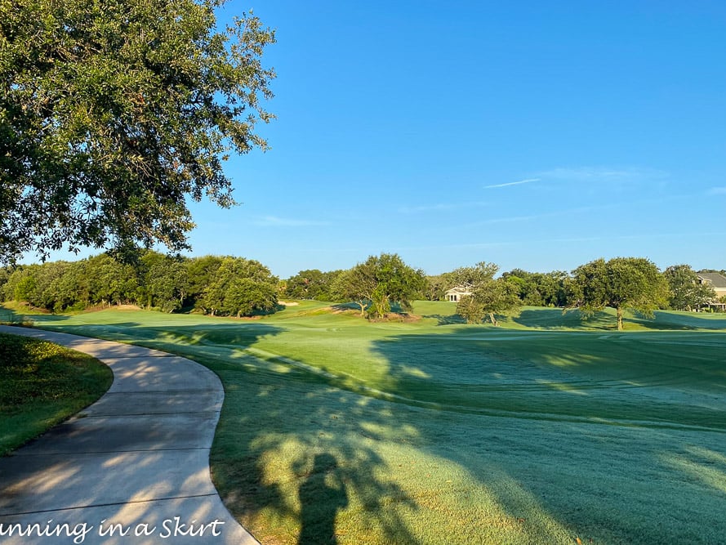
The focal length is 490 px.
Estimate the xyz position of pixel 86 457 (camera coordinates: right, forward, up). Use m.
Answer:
(-3.81, 6.84, -2.57)

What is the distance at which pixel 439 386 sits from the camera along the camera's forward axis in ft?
55.5

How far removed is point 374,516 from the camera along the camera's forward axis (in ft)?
15.4

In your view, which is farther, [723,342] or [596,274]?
[596,274]

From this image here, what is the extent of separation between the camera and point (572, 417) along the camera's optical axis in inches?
473

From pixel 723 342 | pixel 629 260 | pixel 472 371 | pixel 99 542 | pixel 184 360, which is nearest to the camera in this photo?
pixel 99 542

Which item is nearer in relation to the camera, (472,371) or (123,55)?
(123,55)

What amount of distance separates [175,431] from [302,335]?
86.2ft

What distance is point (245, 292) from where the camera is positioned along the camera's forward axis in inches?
2956

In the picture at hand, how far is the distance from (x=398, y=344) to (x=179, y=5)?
19.5 meters

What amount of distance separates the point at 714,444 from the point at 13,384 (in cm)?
1505

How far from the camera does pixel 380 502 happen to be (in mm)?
5012

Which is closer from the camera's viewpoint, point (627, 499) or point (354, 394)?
point (627, 499)

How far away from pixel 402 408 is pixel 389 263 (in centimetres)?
5365

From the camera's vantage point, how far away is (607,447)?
808cm

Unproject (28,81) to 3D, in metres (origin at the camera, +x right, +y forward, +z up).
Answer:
(-7.08, 10.53, 4.06)

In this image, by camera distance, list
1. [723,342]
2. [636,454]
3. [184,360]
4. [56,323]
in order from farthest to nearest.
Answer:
[56,323]
[723,342]
[184,360]
[636,454]

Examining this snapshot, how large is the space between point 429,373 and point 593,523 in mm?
15170

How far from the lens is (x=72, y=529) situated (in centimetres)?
465

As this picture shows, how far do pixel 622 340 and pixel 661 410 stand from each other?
60.5 feet

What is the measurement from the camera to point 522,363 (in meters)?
22.0

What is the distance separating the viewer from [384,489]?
5.36 meters

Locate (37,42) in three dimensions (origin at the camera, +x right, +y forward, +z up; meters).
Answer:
(-7.12, 10.88, 5.03)
